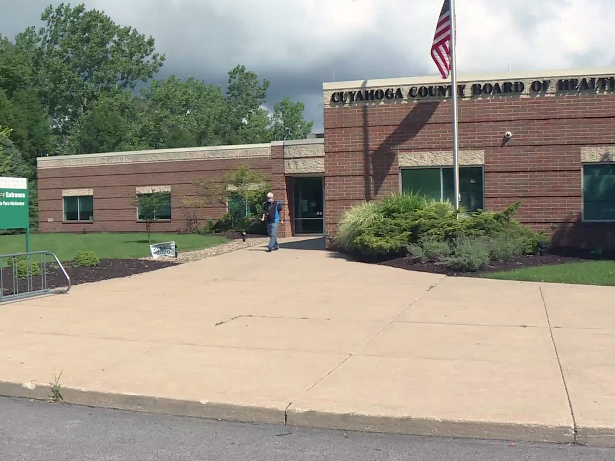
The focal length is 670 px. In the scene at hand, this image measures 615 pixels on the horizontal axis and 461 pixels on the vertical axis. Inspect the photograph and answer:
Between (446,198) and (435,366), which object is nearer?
(435,366)

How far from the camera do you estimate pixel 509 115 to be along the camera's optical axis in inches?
687

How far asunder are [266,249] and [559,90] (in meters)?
9.19

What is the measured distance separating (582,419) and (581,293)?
21.5ft

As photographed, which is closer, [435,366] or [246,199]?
[435,366]

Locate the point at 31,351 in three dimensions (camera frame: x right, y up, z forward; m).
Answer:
(-3.16, -1.39, 7.71)

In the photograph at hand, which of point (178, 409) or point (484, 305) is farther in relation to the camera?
point (484, 305)

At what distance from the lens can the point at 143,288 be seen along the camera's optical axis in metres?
12.8

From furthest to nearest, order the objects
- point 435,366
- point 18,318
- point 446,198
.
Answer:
1. point 446,198
2. point 18,318
3. point 435,366

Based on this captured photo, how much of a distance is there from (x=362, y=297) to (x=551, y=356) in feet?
14.5

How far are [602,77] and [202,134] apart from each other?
5266cm

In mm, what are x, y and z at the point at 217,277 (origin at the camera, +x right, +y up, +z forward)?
(-1885, -984, 14146)

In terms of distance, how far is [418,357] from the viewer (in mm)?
7171

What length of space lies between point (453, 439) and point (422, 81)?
1412 centimetres

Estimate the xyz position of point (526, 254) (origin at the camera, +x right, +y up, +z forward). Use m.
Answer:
(5.37, -0.58, 16.38)

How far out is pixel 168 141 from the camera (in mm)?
56976

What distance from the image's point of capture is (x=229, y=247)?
2159 cm

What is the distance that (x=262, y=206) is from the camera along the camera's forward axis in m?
27.7

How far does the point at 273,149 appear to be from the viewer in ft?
88.7

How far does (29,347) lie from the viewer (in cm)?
793

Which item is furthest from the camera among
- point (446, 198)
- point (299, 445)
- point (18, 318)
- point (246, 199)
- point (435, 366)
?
point (246, 199)

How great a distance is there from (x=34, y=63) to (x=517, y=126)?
194 ft

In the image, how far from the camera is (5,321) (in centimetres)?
967
